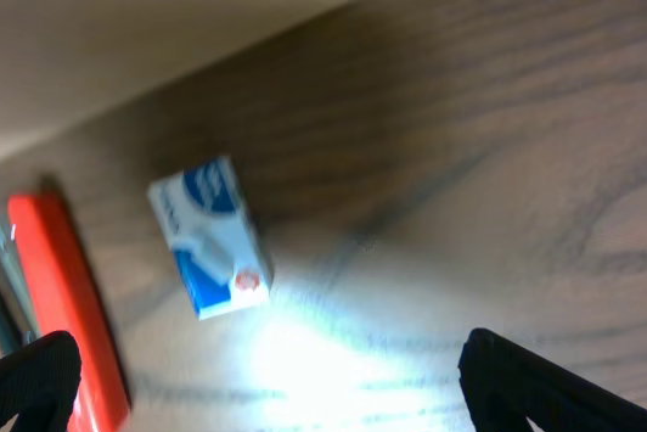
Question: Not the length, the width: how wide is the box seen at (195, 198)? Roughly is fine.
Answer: 3cm.

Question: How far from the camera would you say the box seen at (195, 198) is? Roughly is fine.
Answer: 14cm.

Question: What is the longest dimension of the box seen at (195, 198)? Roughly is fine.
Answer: 5cm.

